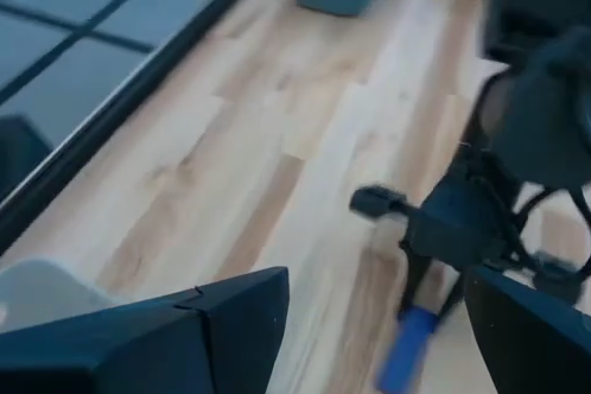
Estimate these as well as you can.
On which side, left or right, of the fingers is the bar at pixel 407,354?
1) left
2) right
2

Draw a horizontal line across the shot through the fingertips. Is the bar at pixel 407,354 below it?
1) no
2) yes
2

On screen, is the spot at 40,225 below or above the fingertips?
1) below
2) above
2

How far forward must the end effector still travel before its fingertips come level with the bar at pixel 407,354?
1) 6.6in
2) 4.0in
1

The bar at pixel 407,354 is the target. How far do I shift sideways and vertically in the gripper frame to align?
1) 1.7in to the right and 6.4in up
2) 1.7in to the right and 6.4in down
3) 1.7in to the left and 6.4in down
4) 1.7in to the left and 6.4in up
2

